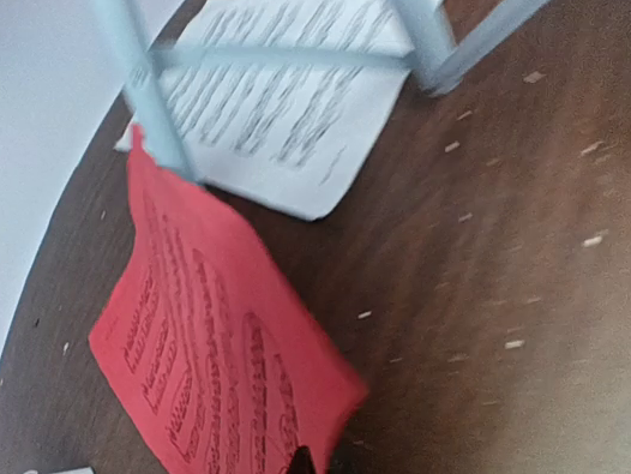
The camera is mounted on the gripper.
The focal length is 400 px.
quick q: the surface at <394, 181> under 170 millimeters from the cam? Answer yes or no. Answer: No.
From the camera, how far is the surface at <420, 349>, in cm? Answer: 18
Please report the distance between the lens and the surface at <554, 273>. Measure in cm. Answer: 16
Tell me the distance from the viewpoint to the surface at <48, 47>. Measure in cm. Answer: 38
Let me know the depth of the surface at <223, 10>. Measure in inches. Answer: 15
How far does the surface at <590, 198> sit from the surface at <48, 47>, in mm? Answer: 546
